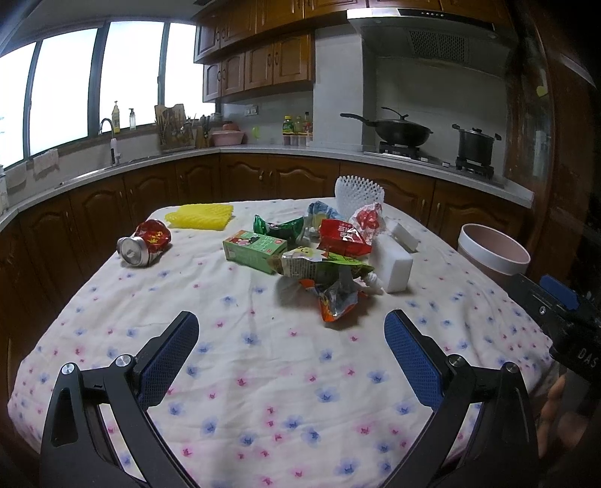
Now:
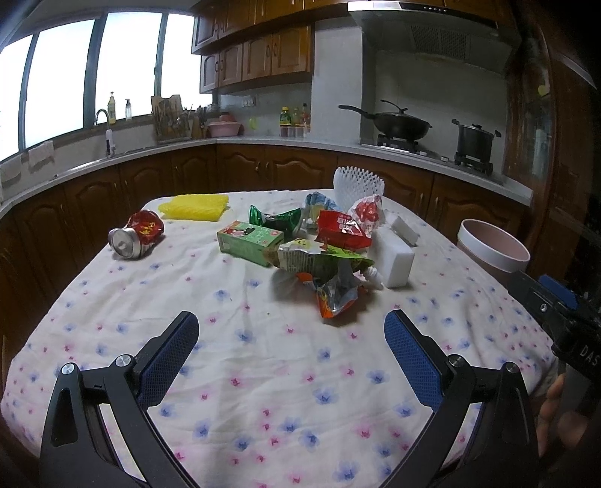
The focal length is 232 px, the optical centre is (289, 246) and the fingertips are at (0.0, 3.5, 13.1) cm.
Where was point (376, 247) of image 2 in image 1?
[376, 253]
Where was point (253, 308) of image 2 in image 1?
[258, 312]
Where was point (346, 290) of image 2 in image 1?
[347, 295]
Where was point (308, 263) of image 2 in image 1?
[311, 270]
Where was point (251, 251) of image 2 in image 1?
[255, 259]
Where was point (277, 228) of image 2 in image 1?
[281, 237]
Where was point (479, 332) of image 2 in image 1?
[478, 334]
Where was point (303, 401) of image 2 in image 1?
[306, 400]
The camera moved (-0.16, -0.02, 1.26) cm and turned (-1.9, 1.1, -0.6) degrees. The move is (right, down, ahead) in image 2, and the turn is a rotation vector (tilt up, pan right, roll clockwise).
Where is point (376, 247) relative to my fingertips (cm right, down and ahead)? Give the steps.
Same point in image 1: (376, 253)
Lens distortion: small
With the camera's turn undone = (376, 253) rotated by (1.9, -1.1, 0.6) degrees = (371, 246)
Parallax in x = 371 − 376 = -5 px, too small to triangulate
Estimated depth ≈ 29.1 cm
Right of the camera ≈ 11.5 cm
Down from the camera ≈ 0.1 cm
Offset = (right, down, depth) − fingertips = (11.5, 0.1, 29.1) − (0.0, 3.5, 13.1) = (11.5, -3.4, 16.0) cm
Between the fingers? no
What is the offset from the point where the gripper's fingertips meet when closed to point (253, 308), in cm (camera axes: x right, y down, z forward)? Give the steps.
Same point in image 1: (258, 312)
Lens distortion: small
With the camera's turn undone = (258, 312) rotated by (1.9, -1.1, 0.6) degrees = (253, 304)
Parallax in y = 304 − 308 = -4 px, too small to triangulate
Estimated depth ≈ 23.6 cm
Right of the camera ≈ -3.8 cm
Down from the camera ≈ 6.4 cm
Offset = (right, down, depth) − fingertips = (-3.8, 6.4, 23.6) − (0.0, 3.5, 13.1) = (-3.8, 2.9, 10.5) cm
Between the fingers? no
